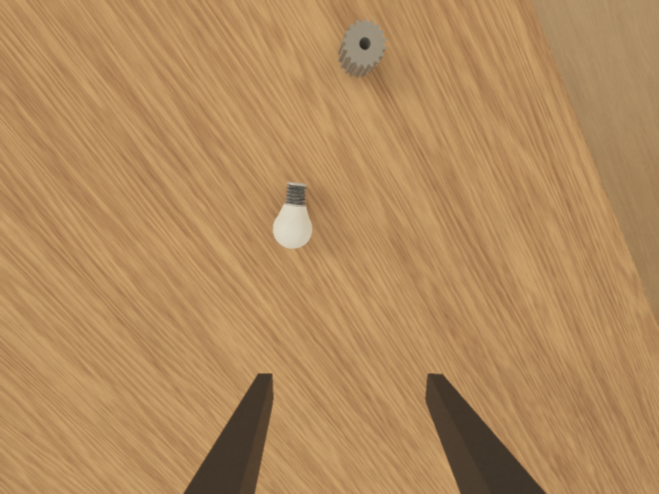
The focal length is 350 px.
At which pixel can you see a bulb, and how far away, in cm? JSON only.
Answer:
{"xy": [293, 218], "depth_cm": 18.3}

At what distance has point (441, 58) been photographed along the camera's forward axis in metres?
0.188

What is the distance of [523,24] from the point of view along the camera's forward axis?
7.41 inches

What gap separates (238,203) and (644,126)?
1308mm

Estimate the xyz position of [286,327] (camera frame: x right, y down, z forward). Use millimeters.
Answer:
(-28, 51, 218)

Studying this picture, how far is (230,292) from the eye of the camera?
0.209 meters

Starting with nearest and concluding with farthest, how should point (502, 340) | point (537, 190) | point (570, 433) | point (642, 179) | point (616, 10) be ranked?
point (537, 190)
point (502, 340)
point (570, 433)
point (616, 10)
point (642, 179)

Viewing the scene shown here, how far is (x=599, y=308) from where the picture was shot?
23.7 cm

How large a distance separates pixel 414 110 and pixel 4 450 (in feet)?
1.083

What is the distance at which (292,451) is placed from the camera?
9.52 inches

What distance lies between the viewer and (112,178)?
18.8 cm

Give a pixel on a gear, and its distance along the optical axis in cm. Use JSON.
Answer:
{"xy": [358, 56], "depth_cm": 16.5}

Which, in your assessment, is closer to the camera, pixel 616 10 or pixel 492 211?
pixel 492 211

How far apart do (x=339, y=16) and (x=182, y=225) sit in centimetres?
14.0

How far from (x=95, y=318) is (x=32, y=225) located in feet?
0.202

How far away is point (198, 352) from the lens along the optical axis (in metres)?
0.217

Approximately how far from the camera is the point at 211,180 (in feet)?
0.632

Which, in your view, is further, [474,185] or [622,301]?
[622,301]

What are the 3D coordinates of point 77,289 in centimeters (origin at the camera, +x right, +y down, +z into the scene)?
(-14.6, 2.5, 20.0)
